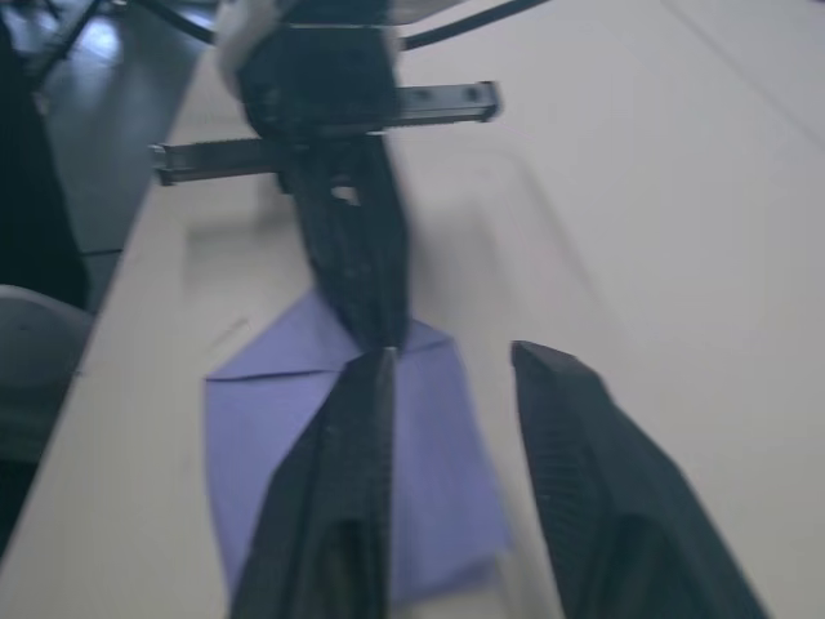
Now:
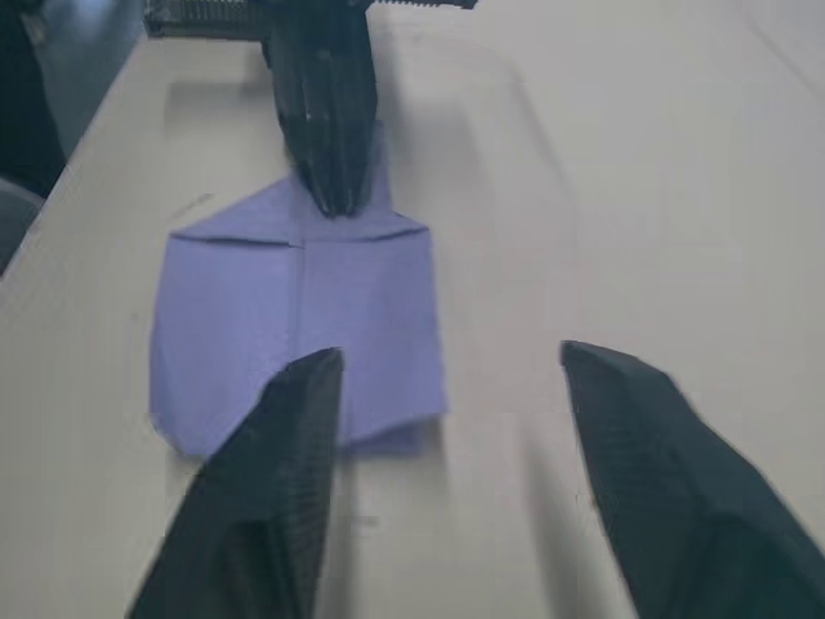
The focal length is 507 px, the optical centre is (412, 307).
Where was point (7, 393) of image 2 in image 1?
[66, 556]
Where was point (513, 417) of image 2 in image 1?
hidden
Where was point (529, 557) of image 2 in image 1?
out of view
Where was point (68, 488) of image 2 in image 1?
out of view
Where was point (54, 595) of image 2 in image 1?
out of view
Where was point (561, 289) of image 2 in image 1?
hidden
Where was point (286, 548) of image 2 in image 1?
on the gripper
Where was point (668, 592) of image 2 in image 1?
on the gripper
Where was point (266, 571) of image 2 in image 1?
on the gripper
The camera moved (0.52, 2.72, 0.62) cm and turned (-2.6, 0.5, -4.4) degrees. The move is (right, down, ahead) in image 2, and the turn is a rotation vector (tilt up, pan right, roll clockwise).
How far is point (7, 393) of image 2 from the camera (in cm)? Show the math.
In image 1: (66, 556)
Lens distortion: small
Without the rotation = (66, 556) rotated by (2.6, -0.5, 4.4) degrees = (49, 503)
Shift in y = 503 - 393 = 110 px
Pixels from centre = 503 - 307 = 196 px
Depth = (focal length × move down - pixels from centre × move ahead) / shift = (507 × 2.72 - 196 × 0.62) / 110 = (1379.04 - 121.52) / 110 = 1257.52 / 110 = 11.4 cm
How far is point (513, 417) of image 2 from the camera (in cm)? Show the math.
In image 1: hidden, so can't triangulate
Estimated depth ≈ 13.6 cm
